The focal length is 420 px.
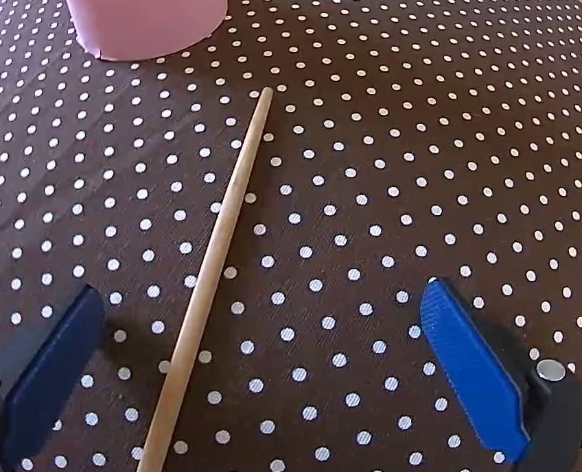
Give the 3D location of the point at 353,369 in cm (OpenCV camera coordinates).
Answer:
(1.8, 3.8, 11.5)

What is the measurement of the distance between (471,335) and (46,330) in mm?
98

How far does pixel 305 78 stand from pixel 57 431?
0.524 ft

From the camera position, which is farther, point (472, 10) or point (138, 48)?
point (472, 10)

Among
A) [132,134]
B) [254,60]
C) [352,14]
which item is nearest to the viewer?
[132,134]

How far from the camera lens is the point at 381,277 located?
0.423 feet

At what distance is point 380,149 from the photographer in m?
0.152

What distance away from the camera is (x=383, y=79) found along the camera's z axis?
170mm

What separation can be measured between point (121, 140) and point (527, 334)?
0.160m

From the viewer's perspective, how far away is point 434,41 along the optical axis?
18.6cm

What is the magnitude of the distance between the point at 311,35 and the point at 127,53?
8.7 centimetres

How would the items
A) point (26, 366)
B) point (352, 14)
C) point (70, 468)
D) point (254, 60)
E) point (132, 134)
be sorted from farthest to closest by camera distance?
point (352, 14) > point (254, 60) > point (132, 134) > point (70, 468) > point (26, 366)

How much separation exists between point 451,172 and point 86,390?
0.467 feet

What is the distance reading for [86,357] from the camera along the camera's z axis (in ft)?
0.331

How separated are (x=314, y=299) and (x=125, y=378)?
0.060m

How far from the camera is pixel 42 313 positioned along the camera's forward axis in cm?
11.6

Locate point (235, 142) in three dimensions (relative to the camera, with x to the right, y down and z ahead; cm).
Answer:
(-2.0, -3.4, 15.1)

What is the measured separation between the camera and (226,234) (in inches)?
5.13

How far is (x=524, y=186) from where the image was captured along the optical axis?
0.147m

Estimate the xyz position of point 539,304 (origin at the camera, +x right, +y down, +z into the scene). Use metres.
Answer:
(0.083, 0.026, 0.125)

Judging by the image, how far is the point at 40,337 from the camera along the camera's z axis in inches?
3.27

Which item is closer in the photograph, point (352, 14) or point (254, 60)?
point (254, 60)

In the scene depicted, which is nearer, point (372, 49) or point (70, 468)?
point (70, 468)
